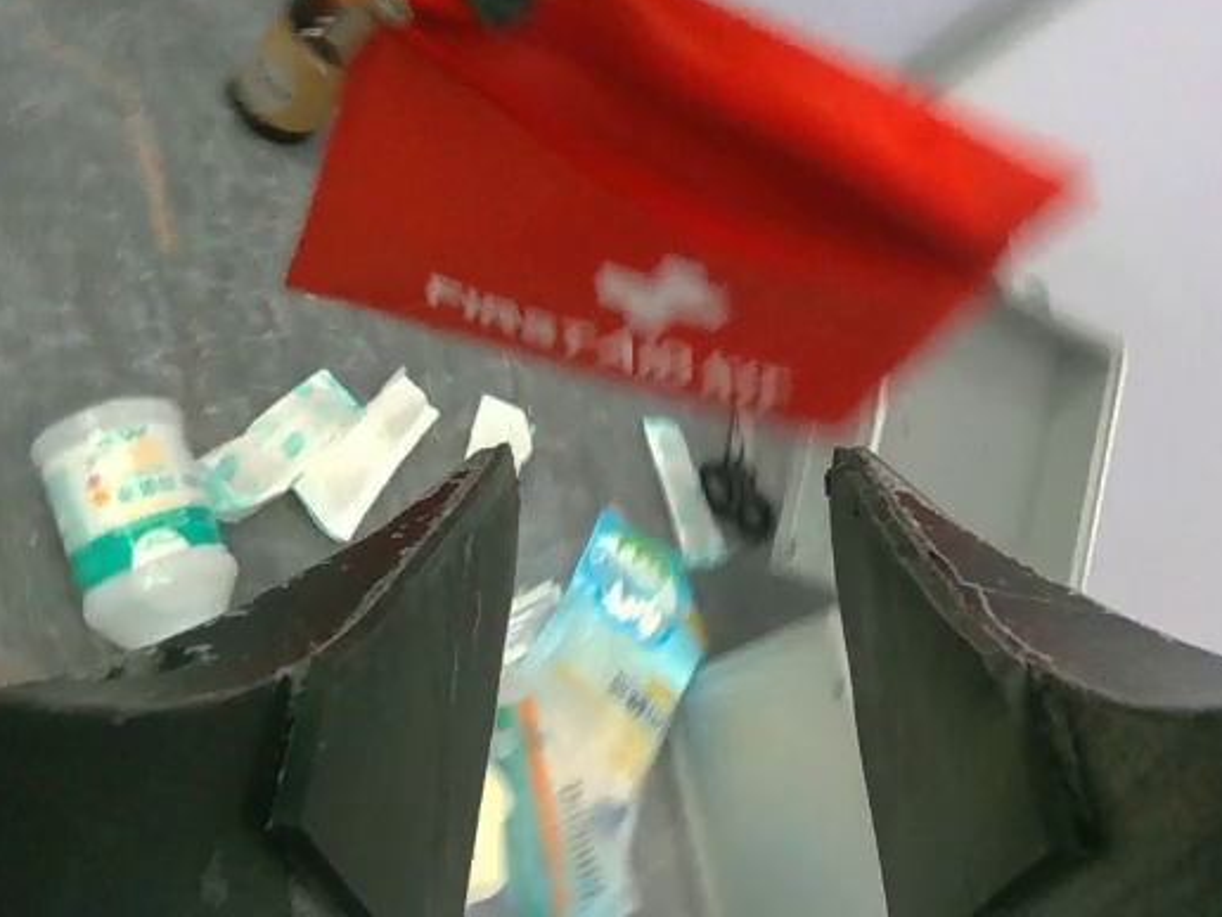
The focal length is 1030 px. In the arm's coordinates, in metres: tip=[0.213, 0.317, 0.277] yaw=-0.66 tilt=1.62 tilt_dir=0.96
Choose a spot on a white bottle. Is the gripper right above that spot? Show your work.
White bottle: pixel (121, 472)
Spot straight below the gripper: (15, 866)
Gap right in the picture ≈ -0.027 m, ignoring height (the point only appears right of the landing spot because of the viewpoint)
Gap up in the picture ≈ 0.102 m
Picture right, in the arm's axes = (cos(yaw), sin(yaw)) = (cos(-0.66), sin(-0.66)) = (0.790, -0.613)
Picture up, in the arm's axes = (-sin(yaw), cos(yaw)) = (0.613, 0.790)
Move = gap right * picture right + gap up * picture up = -0.027 * (0.790, -0.613) + 0.102 * (0.613, 0.790) = (0.041, 0.097) m
Target = tip + move = (0.213, 0.317) + (0.041, 0.097) = (0.254, 0.414) m
Length of the move = sqrt(0.041^2 + 0.097^2) = 0.105 m
Lined up (within 0.02 m)? 0.105 >= 0.02, so no
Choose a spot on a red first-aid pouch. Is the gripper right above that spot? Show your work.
Red first-aid pouch: pixel (635, 193)
Spot straight below the gripper: (15, 866)
Gap right in the picture ≈ 0.022 m
Gap up in the picture ≈ 0.121 m
Picture right, in the arm's axes = (cos(yaw), sin(yaw)) = (cos(-0.66), sin(-0.66)) = (0.790, -0.613)
Picture up, in the arm's axes = (-sin(yaw), cos(yaw)) = (0.613, 0.790)
Move = gap right * picture right + gap up * picture up = 0.022 * (0.790, -0.613) + 0.121 * (0.613, 0.790) = (0.092, 0.082) m
Target = tip + move = (0.213, 0.317) + (0.092, 0.082) = (0.305, 0.399) m
Length of the move = sqrt(0.092^2 + 0.082^2) = 0.123 m
Lined up (within 0.02 m)? 0.123 >= 0.02, so no
